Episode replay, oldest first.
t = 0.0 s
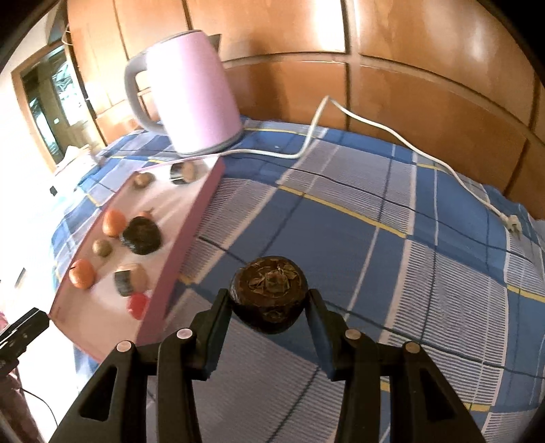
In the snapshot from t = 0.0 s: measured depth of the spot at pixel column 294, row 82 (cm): 33.8
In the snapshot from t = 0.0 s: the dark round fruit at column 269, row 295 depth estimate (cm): 10.3
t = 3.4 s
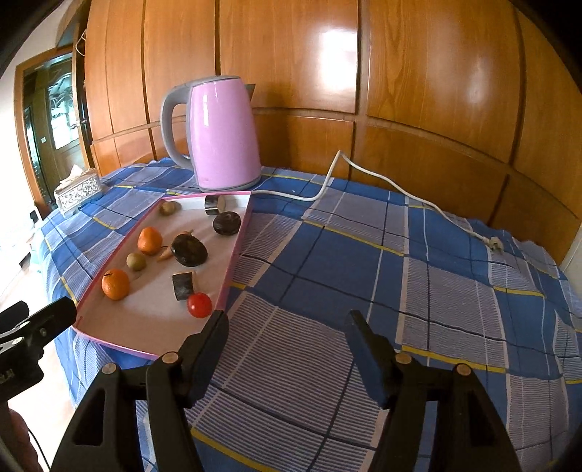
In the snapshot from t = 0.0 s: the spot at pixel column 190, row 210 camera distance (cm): 21.0
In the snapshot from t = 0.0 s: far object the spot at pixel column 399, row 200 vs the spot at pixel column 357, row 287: spot at pixel column 399, row 200
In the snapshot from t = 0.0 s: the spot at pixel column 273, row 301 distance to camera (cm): 10.1
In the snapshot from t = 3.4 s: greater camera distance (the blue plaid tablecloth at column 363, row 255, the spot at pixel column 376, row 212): spot at pixel column 376, row 212
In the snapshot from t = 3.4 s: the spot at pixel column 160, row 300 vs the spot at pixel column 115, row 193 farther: spot at pixel column 115, row 193
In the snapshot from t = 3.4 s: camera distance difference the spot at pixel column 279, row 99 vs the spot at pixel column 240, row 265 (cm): 17.5
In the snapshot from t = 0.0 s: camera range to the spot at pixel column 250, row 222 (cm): 22.9
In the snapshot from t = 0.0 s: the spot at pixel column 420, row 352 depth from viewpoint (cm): 5.5
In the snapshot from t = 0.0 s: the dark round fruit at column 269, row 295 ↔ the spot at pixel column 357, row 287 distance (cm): 10.6
